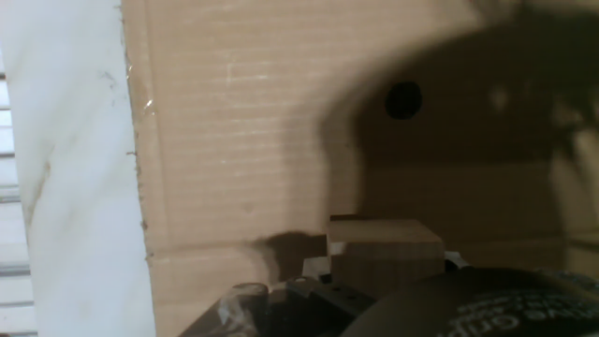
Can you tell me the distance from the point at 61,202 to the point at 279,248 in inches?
5.20

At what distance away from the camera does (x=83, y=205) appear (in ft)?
0.828

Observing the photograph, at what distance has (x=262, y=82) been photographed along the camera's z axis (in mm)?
245

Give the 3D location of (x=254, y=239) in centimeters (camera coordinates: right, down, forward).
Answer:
(-3.1, 4.0, 25.1)

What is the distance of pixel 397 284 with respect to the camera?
0.156 m

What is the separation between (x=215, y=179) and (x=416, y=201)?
0.119 m

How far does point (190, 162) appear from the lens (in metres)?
0.248

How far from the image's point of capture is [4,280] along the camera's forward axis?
25.7cm

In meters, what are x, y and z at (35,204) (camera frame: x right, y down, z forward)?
(-0.161, 0.020, 0.253)

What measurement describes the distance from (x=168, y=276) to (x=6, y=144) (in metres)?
0.123

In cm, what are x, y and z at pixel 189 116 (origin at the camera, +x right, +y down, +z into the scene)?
(-6.7, -3.2, 24.6)

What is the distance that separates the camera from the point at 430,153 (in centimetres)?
25.1

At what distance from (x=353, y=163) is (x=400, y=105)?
44 millimetres

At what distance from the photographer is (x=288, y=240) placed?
25.2cm

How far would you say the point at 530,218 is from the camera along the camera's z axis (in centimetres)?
25.5

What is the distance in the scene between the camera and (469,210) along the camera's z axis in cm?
25.4

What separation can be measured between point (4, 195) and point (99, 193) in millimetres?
58

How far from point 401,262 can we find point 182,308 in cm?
15.4
